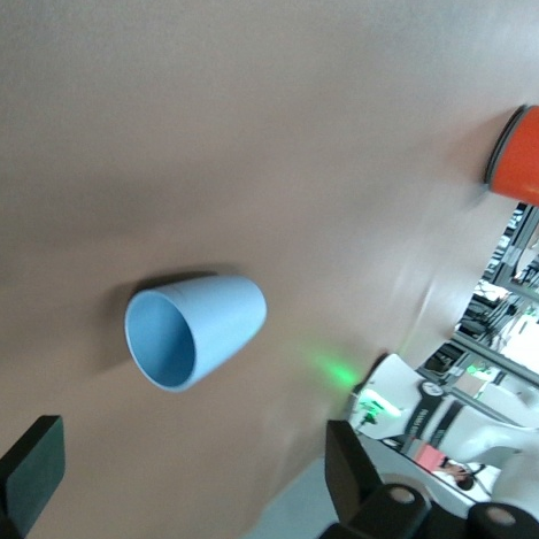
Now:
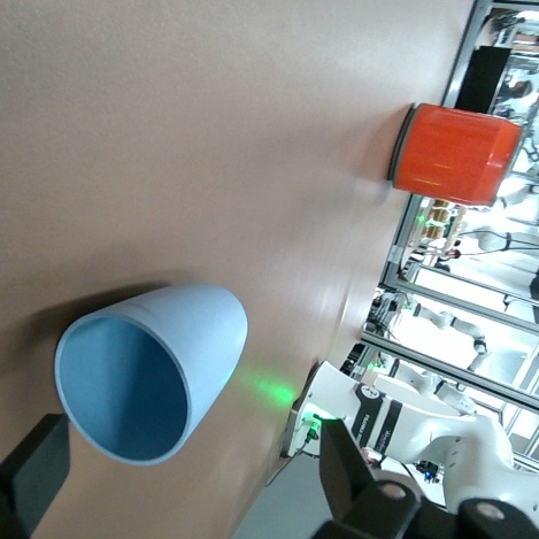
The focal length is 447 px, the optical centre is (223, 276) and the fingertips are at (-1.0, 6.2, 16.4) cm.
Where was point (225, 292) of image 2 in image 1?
[254, 286]
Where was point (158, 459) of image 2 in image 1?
[180, 390]
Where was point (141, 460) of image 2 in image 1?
[171, 389]
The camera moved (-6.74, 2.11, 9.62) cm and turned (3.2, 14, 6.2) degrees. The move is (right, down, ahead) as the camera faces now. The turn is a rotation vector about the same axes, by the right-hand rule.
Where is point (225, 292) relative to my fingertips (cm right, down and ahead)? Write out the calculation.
Same point in image 1: (254, 286)
Lens distortion: small
With the camera's turn undone = (254, 286) rotated by (-3.2, -14, -6.2) degrees = (146, 314)
Shift in x = 146 - 225 = -79 px
Pixels from centre = 146 - 223 = -77 px
Depth = (focal length * move right - pixels from centre * move ahead) / shift = (447 * (-6.74) - (-77) * 9.62) / (-79) = (-3012.78 - (-740.74)) / (-79) = -2272.04 / (-79) = 28.8 cm
Right of the camera = (x - centre x) * depth / focal length = (225 - 223) * 28.8 / 447 = 0.1 cm
Down from the camera = (y - centre y) * depth / focal length = (292 - 276) * 28.8 / 447 = 1.0 cm
Offset = (right, down, depth) - fingertips = (0.1, 1.0, 28.8) - (-1.0, 6.2, 16.4) = (1.1, -5.2, 12.4) cm
Between the fingers? no
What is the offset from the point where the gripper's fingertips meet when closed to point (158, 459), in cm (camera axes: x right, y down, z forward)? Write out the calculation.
Same point in image 1: (180, 390)
Lens distortion: small
With the camera's turn undone = (180, 390) rotated by (-3.2, -14, -6.2) degrees = (78, 434)
Shift in x = 78 - 158 = -80 px
Pixels from centre = 78 - 223 = -145 px
Depth = (focal length * move right - pixels from centre * move ahead) / shift = (447 * (-6.74) - (-145) * 9.62) / (-80) = (-3012.78 - (-1394.9)) / (-80) = -1617.88 / (-80) = 20.2 cm
Right of the camera = (x - centre x) * depth / focal length = (158 - 223) * 20.2 / 447 = -2.9 cm
Down from the camera = (y - centre y) * depth / focal length = (459 - 276) * 20.2 / 447 = 8.3 cm
Offset = (right, down, depth) - fingertips = (-2.9, 8.3, 20.2) - (-1.0, 6.2, 16.4) = (-1.9, 2.1, 3.8) cm
Between the fingers? no
